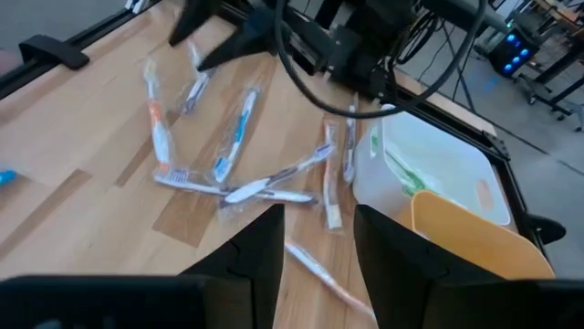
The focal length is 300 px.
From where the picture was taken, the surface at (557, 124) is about 3.849 m away.
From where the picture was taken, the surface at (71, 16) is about 1.618 m away.
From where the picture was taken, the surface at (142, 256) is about 0.257 m away.
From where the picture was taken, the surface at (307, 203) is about 0.363 m away.
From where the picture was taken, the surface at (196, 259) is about 0.274 m away.
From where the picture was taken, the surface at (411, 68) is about 2.961 m away.
